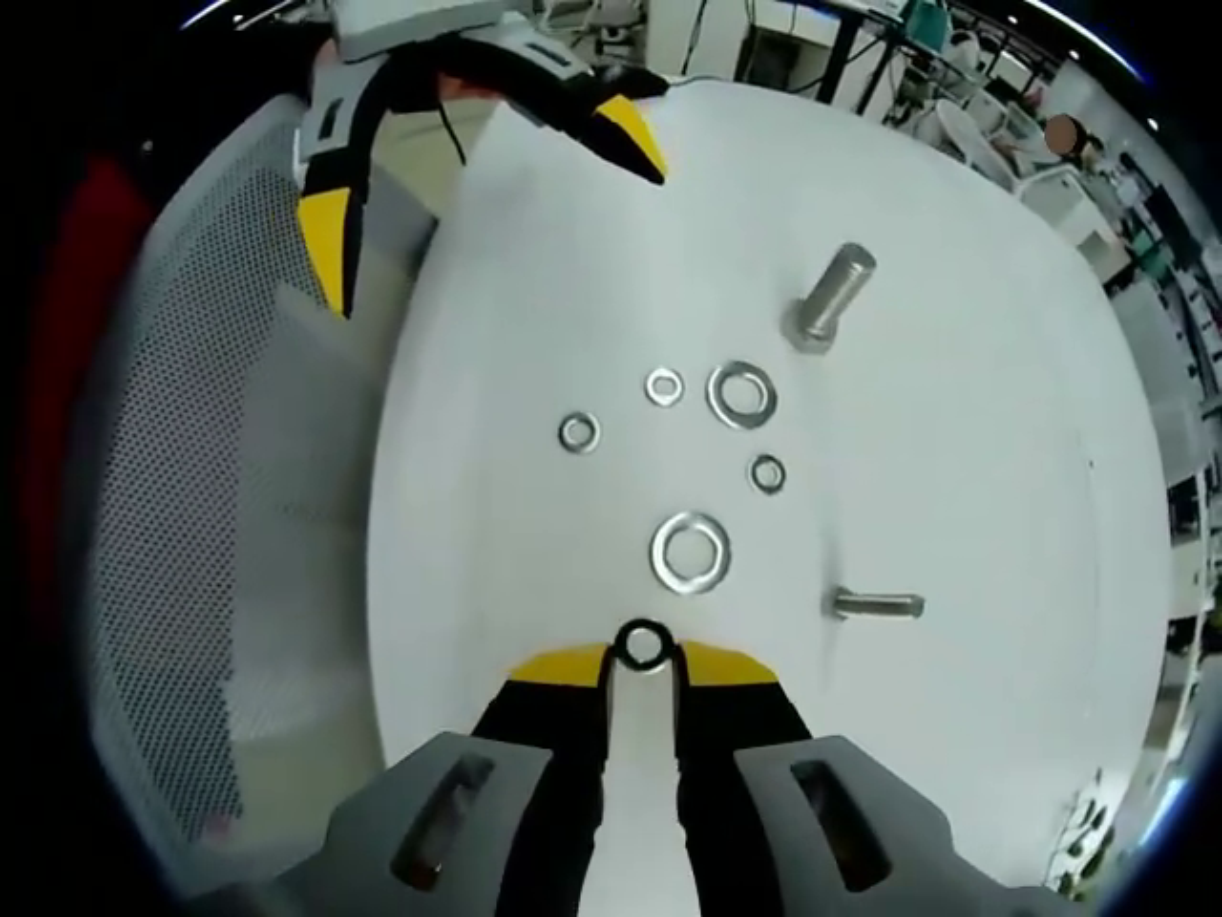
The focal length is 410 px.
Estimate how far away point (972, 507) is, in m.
0.179
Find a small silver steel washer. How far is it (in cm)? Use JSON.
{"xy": [684, 520], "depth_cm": 17.6}
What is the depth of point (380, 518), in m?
0.174
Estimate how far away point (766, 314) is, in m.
0.207
